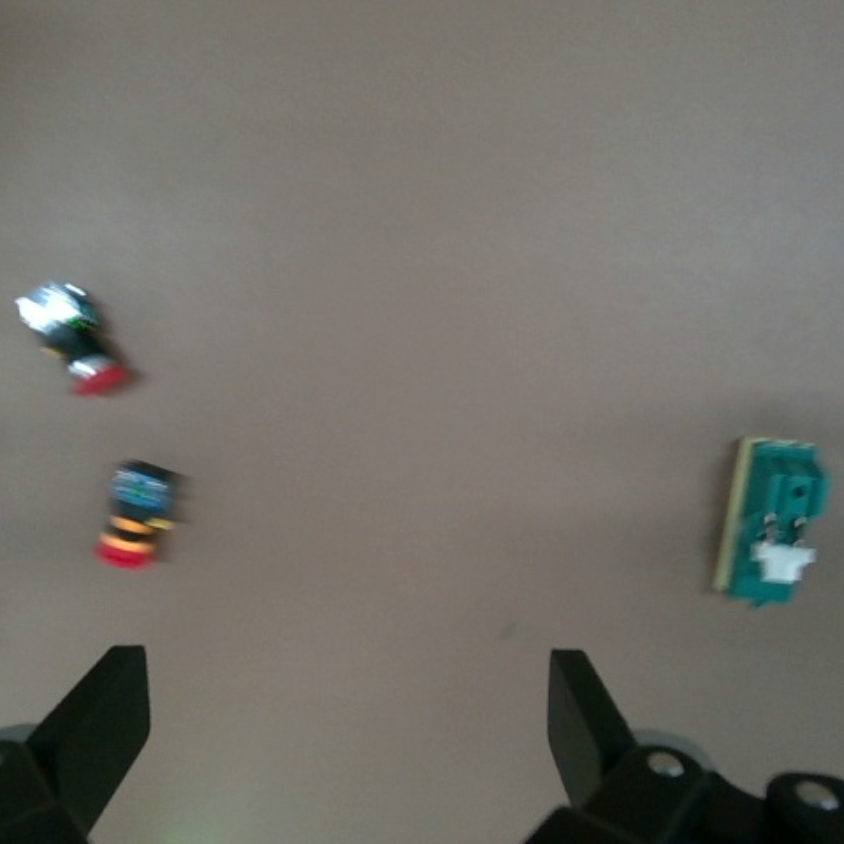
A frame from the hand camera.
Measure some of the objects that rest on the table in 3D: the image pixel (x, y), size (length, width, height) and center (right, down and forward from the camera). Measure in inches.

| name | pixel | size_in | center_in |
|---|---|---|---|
| small toy figure | [65, 320] | [3.3, 1.7, 1.1] | [-9.8, -2.4, 19.0] |
| small toy figure | [143, 493] | [3.1, 1.7, 1.2] | [-8.3, 2.7, 19.8] |

